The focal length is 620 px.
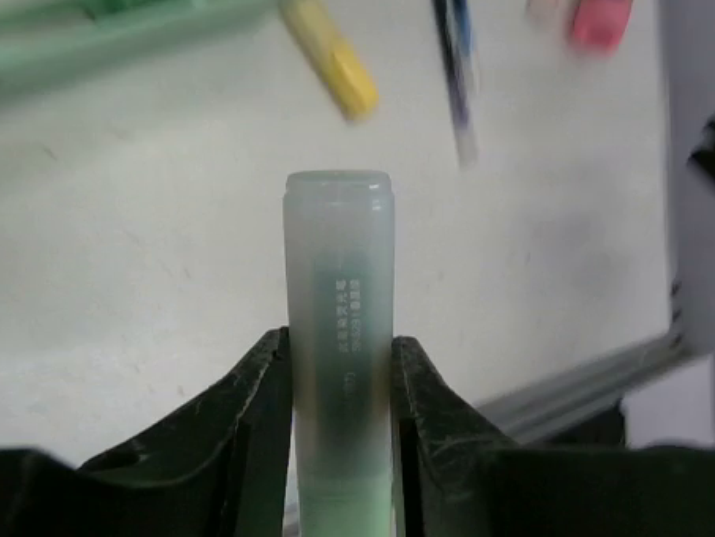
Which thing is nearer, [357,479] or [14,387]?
[357,479]

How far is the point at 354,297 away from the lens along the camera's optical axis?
131 millimetres

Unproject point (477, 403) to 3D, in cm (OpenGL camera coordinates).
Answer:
(9.3, -10.4, -47.7)

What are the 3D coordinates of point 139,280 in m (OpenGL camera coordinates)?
(-0.113, -0.006, -0.323)

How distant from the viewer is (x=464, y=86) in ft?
1.47

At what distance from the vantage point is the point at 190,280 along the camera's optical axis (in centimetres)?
34.0

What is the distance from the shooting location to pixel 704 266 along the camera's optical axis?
68.7 cm

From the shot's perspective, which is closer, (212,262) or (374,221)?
(374,221)

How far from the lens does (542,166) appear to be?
1.656 feet

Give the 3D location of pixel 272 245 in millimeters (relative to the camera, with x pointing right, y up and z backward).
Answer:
(-50, 13, -367)

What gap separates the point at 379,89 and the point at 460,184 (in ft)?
0.31

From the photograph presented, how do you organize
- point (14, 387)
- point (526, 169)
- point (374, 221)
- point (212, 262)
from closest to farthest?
1. point (374, 221)
2. point (14, 387)
3. point (212, 262)
4. point (526, 169)

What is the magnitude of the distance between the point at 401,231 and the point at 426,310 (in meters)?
0.06

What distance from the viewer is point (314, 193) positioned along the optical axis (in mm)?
126

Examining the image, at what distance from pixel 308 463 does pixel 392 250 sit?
0.05 meters

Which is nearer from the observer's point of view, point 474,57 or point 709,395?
point 474,57

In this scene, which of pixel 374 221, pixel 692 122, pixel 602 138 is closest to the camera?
pixel 374 221

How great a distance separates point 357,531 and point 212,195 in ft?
0.78

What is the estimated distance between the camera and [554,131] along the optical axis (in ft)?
1.68

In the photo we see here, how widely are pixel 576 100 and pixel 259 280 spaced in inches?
13.00

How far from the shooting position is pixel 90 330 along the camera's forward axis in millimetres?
311

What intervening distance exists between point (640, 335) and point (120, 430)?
49.5 cm

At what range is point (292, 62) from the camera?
36.9 cm
